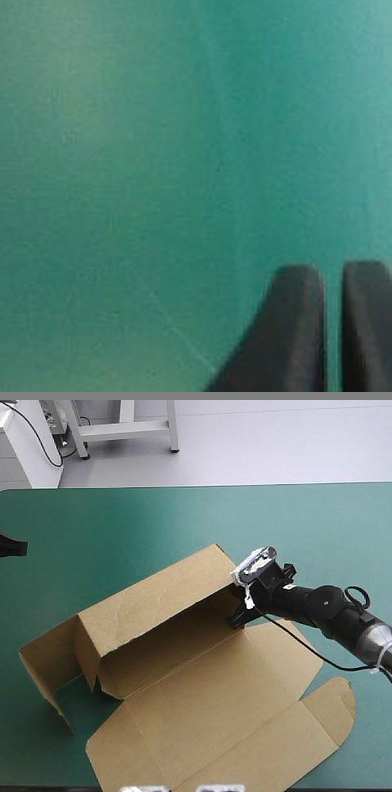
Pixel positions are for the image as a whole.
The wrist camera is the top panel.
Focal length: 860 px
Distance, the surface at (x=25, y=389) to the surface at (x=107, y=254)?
~7.2 cm

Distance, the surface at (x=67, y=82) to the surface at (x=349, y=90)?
~15.2 cm

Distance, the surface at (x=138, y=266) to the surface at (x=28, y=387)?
~7.5 cm

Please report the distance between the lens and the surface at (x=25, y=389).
~44.5 cm

